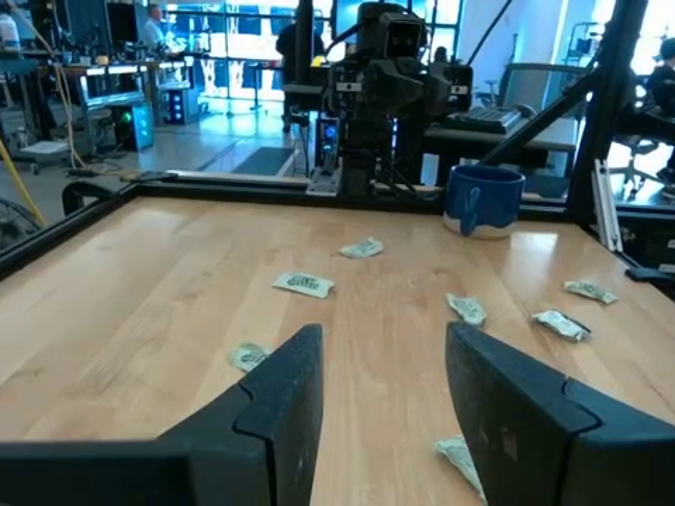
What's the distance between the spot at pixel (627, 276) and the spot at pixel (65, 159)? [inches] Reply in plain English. The distance separating the spot at pixel (627, 276) and the spot at pixel (65, 159) is roughly 161.3 inches.
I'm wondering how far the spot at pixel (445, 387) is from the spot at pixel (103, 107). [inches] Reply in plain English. Straight-line distance, the spot at pixel (103, 107) to the spot at pixel (445, 387): 160.4 inches.
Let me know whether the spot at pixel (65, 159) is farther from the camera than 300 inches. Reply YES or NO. NO
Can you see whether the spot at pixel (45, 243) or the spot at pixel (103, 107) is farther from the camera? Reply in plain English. For the spot at pixel (45, 243) versus the spot at pixel (103, 107), the deeper object is the spot at pixel (103, 107).
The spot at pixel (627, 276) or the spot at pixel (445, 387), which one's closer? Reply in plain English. Of the spot at pixel (445, 387) and the spot at pixel (627, 276), the shallower in depth is the spot at pixel (445, 387).
